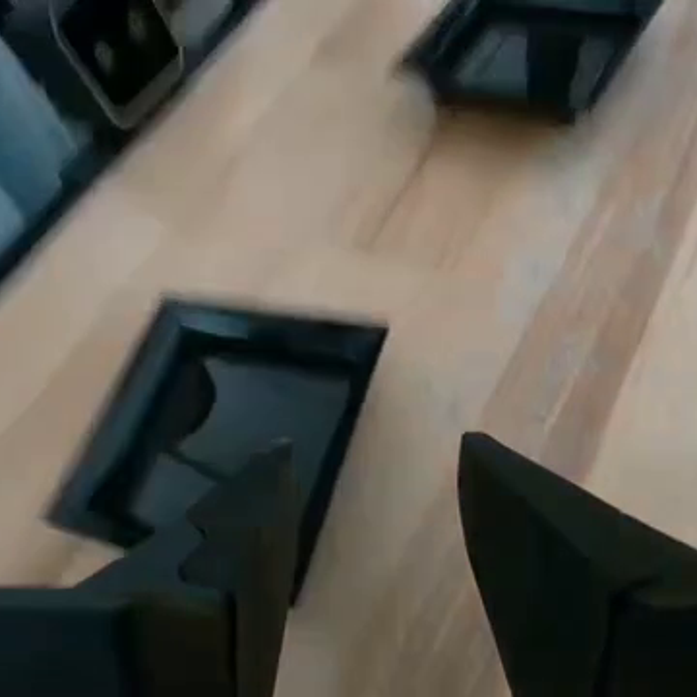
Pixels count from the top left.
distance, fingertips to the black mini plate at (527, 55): 14.4 cm
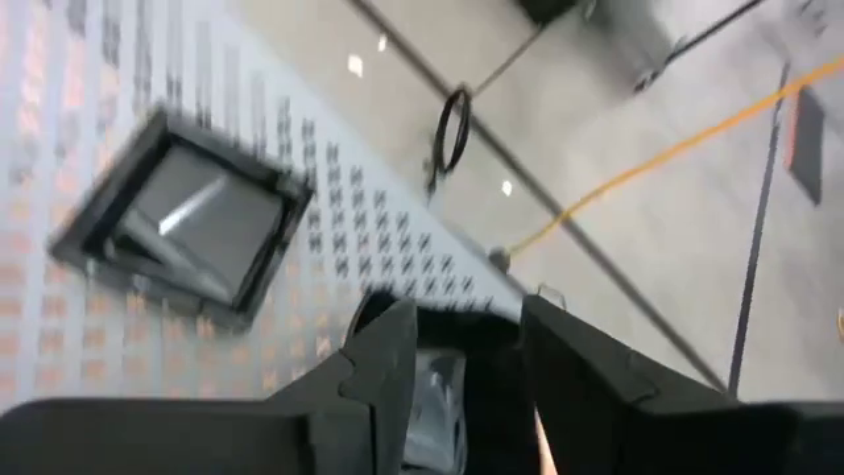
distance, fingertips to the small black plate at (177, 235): 10.7 cm
